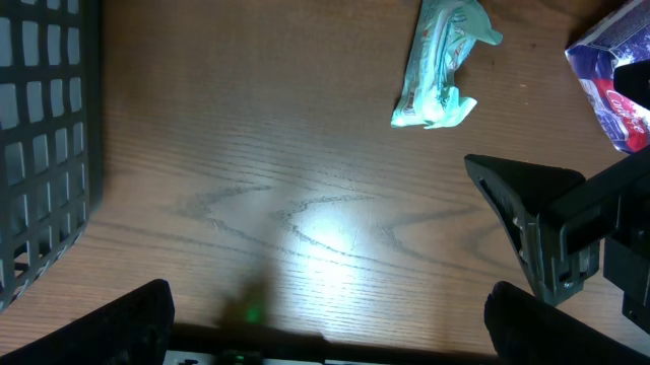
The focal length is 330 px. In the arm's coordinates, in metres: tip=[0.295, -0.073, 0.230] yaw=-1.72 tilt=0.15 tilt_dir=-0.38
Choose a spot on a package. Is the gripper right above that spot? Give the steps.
Package: at (612, 47)
Where the gripper would land: (318, 142)
Error right in the picture ≈ 0.228 m
Error up in the picture ≈ 0.088 m
Picture right, in the arm's axes = (cos(yaw), sin(yaw)) = (cos(-1.72), sin(-1.72)) = (-0.149, -0.989)
Picture up, in the arm's axes = (-sin(yaw), cos(yaw)) = (0.989, -0.149)
Move = error right · picture right + error up · picture up = 0.228 · (-0.149, -0.989) + 0.088 · (0.989, -0.149) = (0.053, -0.239) m
Target = tip + move = (0.295, -0.073) + (0.053, -0.239) = (0.348, -0.312) m
Distance to move = √(0.053² + (-0.239)²) = 0.245 m
Lined up (within 0.02 m)? 0.245 ≥ 0.02, so no
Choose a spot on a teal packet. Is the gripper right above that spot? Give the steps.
Teal packet: at (454, 24)
Where the gripper would land: (318, 142)
Error right in the picture ≈ 0.101 m
Error up in the picture ≈ 0.101 m
Picture right, in the arm's axes = (cos(yaw), sin(yaw)) = (cos(-1.72), sin(-1.72)) = (-0.149, -0.989)
Picture up, in the arm's axes = (-sin(yaw), cos(yaw)) = (0.989, -0.149)
Move = error right · picture right + error up · picture up = 0.101 · (-0.149, -0.989) + 0.101 · (0.989, -0.149) = (0.085, -0.115) m
Target = tip + move = (0.295, -0.073) + (0.085, -0.115) = (0.380, -0.188) m
Distance to move = √(0.085² + (-0.115)²) = 0.143 m
Lined up (within 0.02 m)? 0.143 ≥ 0.02, so no
